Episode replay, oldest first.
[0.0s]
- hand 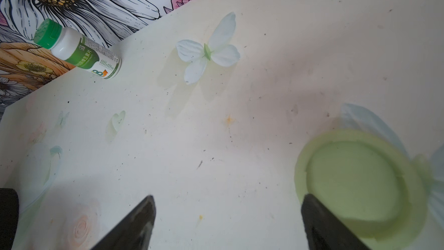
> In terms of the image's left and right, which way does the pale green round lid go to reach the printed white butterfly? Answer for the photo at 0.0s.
Left.
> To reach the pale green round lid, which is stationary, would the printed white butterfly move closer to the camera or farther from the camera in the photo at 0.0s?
Closer.
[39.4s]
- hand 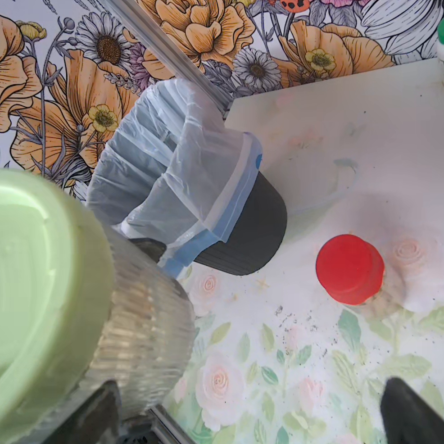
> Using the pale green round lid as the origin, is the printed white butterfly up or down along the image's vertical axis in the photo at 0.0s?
Up.
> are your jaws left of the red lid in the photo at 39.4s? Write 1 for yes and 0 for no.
1
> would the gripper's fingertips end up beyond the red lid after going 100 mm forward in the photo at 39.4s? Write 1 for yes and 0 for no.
0
